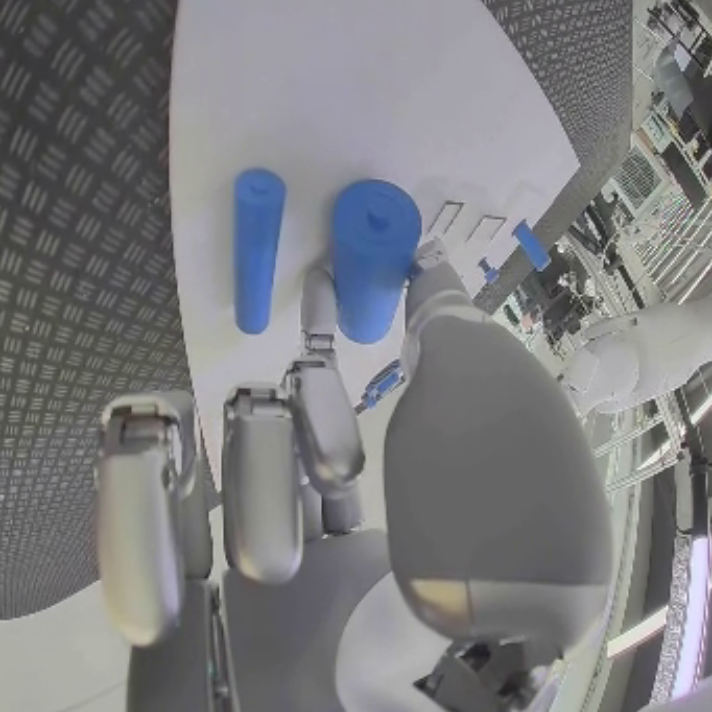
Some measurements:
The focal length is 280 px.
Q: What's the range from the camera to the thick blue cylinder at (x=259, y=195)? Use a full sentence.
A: Measured from the camera, the thick blue cylinder at (x=259, y=195) is 6.6 cm away.
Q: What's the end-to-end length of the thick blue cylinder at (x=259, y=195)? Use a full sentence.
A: Measured along its longest side, the thick blue cylinder at (x=259, y=195) is about 5.0 cm.
